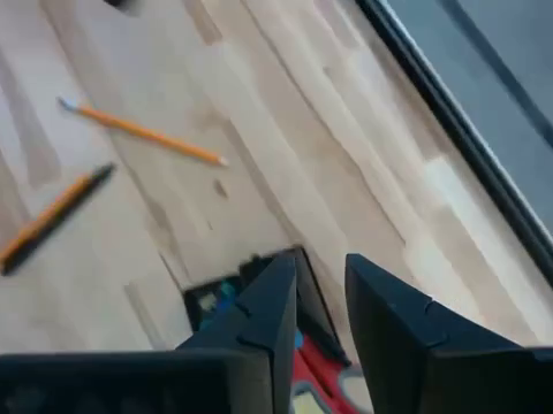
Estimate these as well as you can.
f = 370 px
How far off is the spot at <60, 324> from whoever took this picture? Answer in a sentence.
The depth of the spot at <60, 324> is 353 millimetres.
what depth is the spot at <478, 105> at
Answer in a sentence.
In camera coordinates, the spot at <478, 105> has a depth of 1640 millimetres.
How far are the spot at <404, 43> and the spot at <316, 147> from each other? Answer in a sentence.
distance from the spot at <404, 43> to the spot at <316, 147> is roughly 194 millimetres
Compared with the spot at <413, 304>, is the spot at <516, 315> farther from the camera? Write 1 for yes and 0 for no.
1
